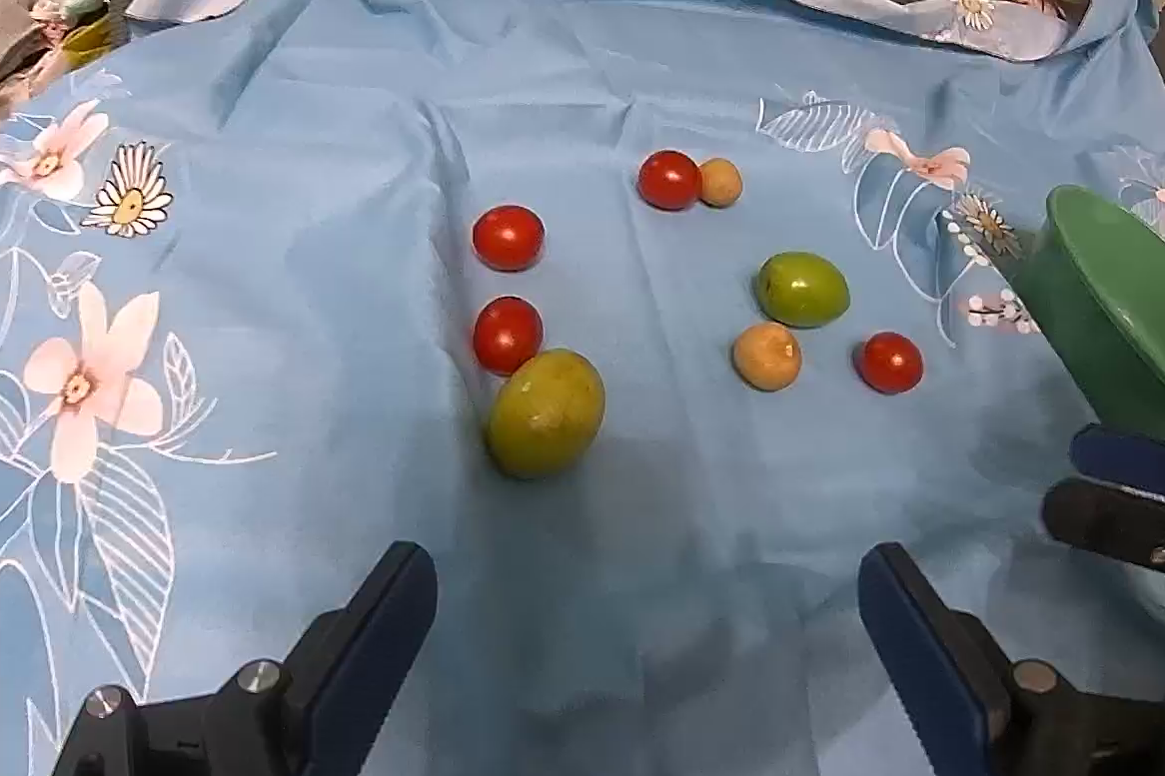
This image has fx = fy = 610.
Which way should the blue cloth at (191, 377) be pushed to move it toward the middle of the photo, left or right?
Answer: Right
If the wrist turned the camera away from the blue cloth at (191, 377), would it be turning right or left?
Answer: Right
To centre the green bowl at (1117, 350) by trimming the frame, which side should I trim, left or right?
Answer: Left
